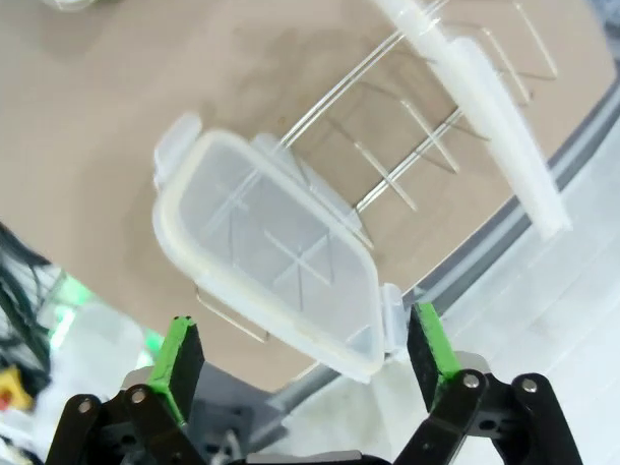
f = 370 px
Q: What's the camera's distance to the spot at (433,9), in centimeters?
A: Roughly 26.2 cm from the viewpoint.
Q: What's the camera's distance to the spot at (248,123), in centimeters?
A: Roughly 29.2 cm from the viewpoint.
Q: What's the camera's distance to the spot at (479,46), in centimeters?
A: Roughly 28.0 cm from the viewpoint.
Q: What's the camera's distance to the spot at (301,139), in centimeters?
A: Roughly 30.3 cm from the viewpoint.
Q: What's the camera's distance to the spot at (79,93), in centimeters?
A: Roughly 25.5 cm from the viewpoint.
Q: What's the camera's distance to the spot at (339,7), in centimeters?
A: Roughly 25.7 cm from the viewpoint.
